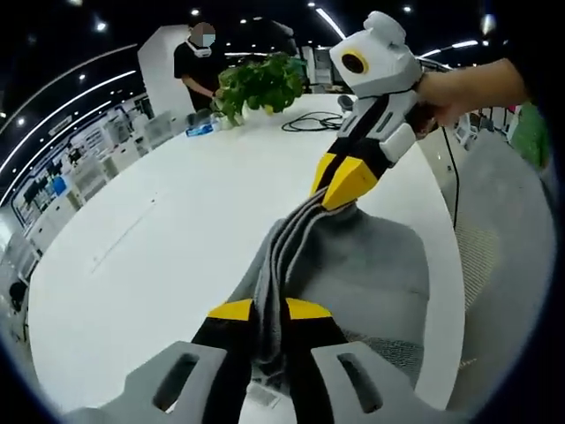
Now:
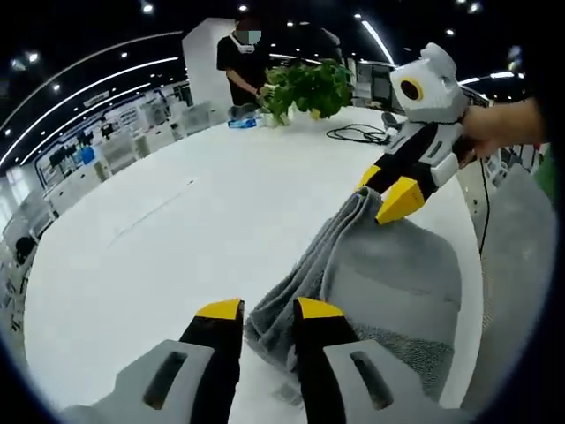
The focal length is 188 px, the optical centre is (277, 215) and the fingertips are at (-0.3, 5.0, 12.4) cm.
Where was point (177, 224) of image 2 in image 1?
[148, 244]
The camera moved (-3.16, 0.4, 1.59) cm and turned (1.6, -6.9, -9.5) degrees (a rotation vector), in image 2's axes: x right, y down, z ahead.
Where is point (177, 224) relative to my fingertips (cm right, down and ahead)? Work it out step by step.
Match in image 1: (148, 244)
Lens distortion: too large to triangulate
Depth ≈ 28.4 cm
Right of the camera ≈ -16.9 cm
Down from the camera ≈ 1.6 cm
Offset = (right, down, depth) − fingertips = (-16.9, 1.6, 28.4) − (-0.3, 5.0, 12.4) = (-16.6, -3.4, 16.0) cm
Between the fingers? no
